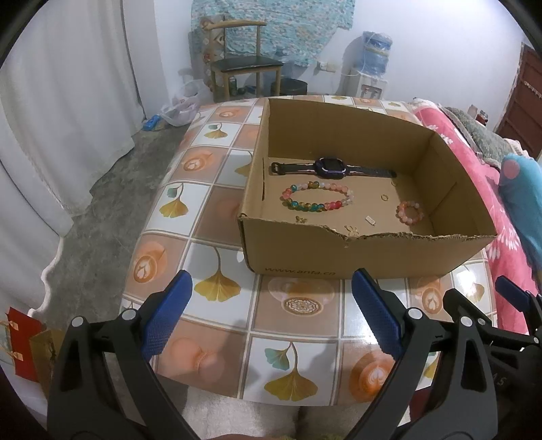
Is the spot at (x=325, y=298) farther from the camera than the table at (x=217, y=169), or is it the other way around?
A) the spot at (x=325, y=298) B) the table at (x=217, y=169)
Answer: B
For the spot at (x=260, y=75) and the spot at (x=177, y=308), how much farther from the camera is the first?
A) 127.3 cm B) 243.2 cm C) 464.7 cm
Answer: A
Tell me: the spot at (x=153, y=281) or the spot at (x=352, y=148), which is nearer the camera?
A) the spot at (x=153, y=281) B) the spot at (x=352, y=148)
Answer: A
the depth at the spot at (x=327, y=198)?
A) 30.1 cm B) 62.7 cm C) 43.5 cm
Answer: A
